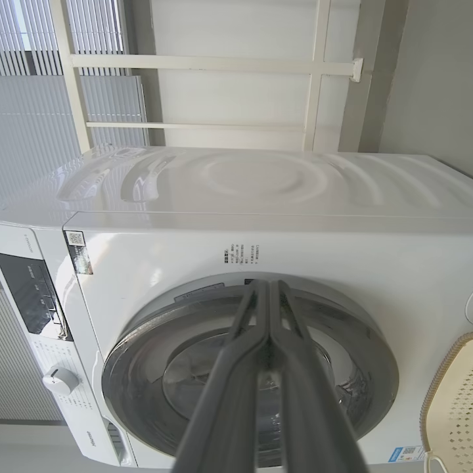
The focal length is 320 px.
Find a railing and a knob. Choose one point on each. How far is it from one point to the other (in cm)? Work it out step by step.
Railing: at (207, 62), depth ≈ 99.9 cm
Knob: at (60, 380), depth ≈ 51.4 cm
Offset across the image ≈ 80.0 cm
Depth offset = 99.9 − 51.4 = 48.5 cm
Total distance = √(offset across the image² + depth offset²) = √(80.0² + 48.5²) = 93.6 cm
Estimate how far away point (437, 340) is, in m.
0.49
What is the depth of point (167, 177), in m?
0.54
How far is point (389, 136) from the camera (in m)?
0.97
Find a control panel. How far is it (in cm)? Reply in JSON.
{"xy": [32, 295], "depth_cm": 44.7}
